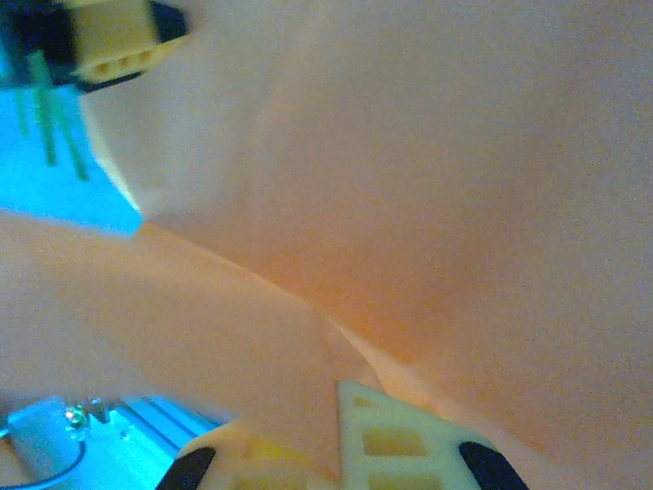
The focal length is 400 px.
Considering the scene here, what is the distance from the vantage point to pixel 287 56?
20.1cm

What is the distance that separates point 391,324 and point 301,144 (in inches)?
4.09

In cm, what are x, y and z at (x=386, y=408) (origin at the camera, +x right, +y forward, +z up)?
(1.1, 7.5, -3.1)

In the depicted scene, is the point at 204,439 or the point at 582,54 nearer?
the point at 204,439

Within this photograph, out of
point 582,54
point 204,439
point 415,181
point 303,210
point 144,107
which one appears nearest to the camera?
point 204,439

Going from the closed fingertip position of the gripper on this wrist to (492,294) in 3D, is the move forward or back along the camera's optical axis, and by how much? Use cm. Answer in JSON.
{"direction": "forward", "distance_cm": 7.2}

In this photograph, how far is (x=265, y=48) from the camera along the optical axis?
208 mm

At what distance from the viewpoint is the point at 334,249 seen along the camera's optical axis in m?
0.21

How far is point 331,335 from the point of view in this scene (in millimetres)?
227

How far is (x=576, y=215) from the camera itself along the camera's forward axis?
142 millimetres

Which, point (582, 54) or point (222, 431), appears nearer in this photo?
point (222, 431)

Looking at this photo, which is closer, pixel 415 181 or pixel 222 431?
pixel 222 431

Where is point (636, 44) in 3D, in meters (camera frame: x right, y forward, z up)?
(0.096, 0.123, 0.063)

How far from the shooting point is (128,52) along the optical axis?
0.676ft

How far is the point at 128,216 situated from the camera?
33.1 centimetres

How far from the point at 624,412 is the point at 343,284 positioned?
0.13 metres

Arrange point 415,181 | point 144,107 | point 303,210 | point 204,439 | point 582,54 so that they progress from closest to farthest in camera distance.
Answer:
1. point 204,439
2. point 582,54
3. point 415,181
4. point 303,210
5. point 144,107

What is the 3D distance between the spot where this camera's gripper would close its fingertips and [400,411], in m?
0.02

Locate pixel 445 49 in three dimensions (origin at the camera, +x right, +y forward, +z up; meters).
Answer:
(0.046, 0.155, 0.077)

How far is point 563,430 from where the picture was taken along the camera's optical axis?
159mm

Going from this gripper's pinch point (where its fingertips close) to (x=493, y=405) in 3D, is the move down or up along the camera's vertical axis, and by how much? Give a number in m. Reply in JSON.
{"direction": "down", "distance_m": 0.035}

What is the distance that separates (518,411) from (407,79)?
14.9cm

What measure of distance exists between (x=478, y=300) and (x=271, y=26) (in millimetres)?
168

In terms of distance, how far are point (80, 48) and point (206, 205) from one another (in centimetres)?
11.1

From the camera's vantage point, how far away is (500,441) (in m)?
0.18

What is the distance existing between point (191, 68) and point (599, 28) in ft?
0.69

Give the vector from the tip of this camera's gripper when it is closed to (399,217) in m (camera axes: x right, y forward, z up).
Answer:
(0.031, 0.091, 0.049)
